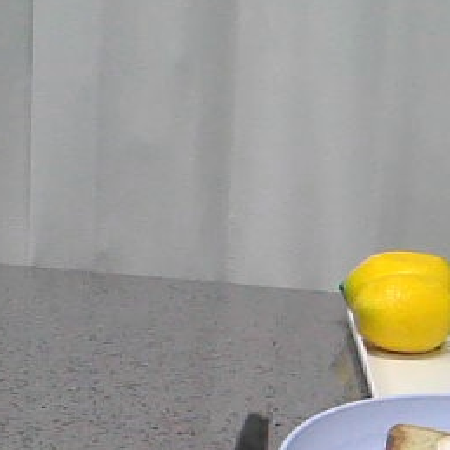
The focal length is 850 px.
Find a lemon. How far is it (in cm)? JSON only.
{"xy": [402, 311], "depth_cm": 57.7}
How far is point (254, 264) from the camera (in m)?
0.792
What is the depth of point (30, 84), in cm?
74.5
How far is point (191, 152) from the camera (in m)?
0.761
